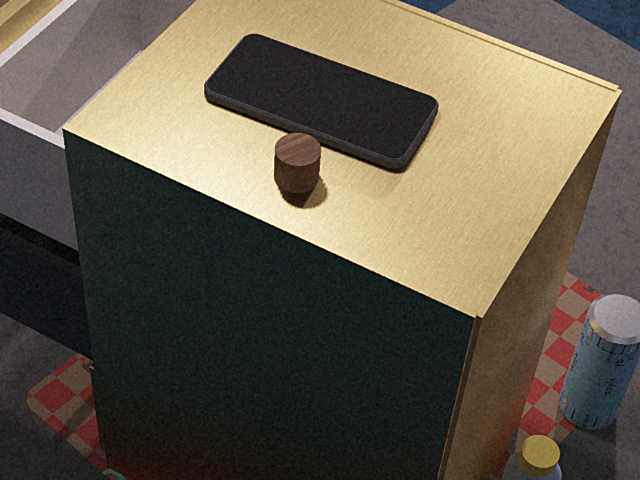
Give me the depth of the can seen at <602, 362>. Round it.
About 107 centimeters from the camera.
Is pixel <1, 0> more remote from the camera than the phone seen at <322, 99>?
yep
Need depth of pixel <575, 424> from the camera. Round it.
It's about 114 centimeters away.
Is it the cylinder seen at <297, 162> or pixel <595, 412> that's closer to the camera?
The cylinder seen at <297, 162> is closest.
